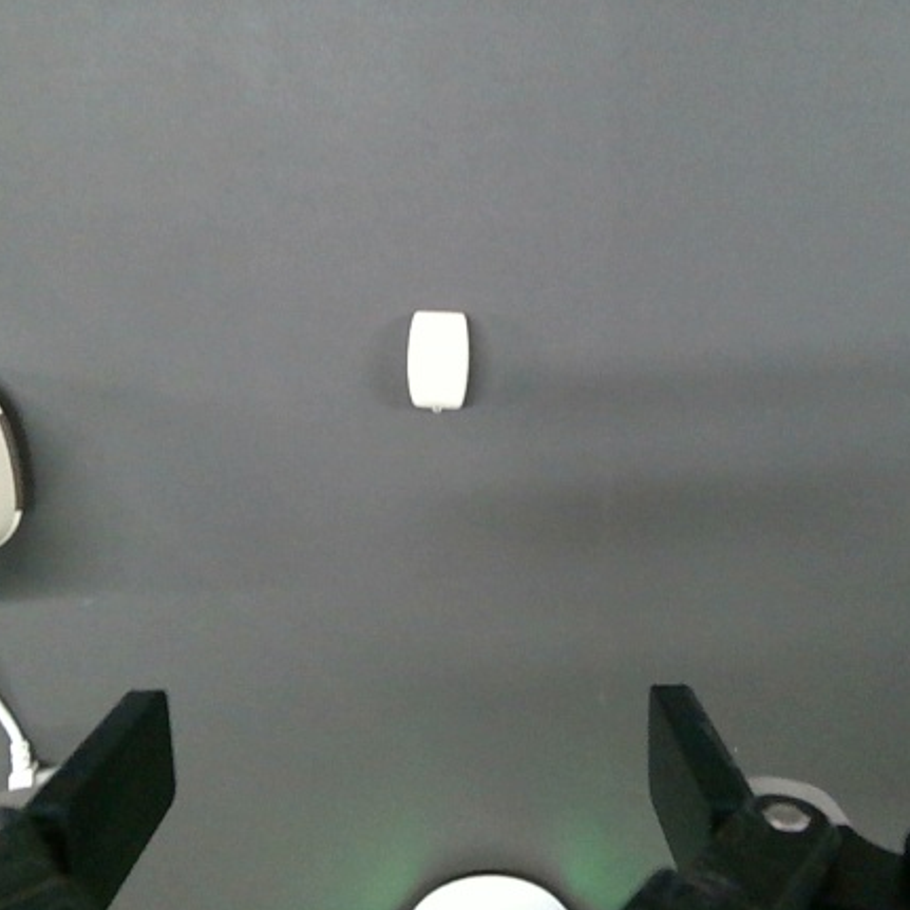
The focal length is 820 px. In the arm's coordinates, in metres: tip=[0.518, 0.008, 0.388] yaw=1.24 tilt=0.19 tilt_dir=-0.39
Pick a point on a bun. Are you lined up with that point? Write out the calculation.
Bun: pixel (438, 359)
Going straight down, the gripper lands at: (454, 373)
Error right in the picture ≈ -0.009 m
Error up in the picture ≈ 0.008 m
Picture right, in the arm's axes = (cos(yaw), sin(yaw)) = (cos(1.24), sin(1.24)) = (0.325, 0.946)
Picture up, in the arm's axes = (-sin(yaw), cos(yaw)) = (-0.946, 0.325)
Move = error right × picture right + error up × picture up = -0.009 × (0.325, 0.946) + 0.008 × (-0.946, 0.325) = (-0.010, -0.006) m
Goal = tip + move = (0.518, 0.008) + (-0.010, -0.006) = (0.508, 0.002) m
Length of the move = √((-0.010)² + (-0.006)²) = 0.012 m
Lined up (within 0.02 m)? 0.012 < 0.02, so yes
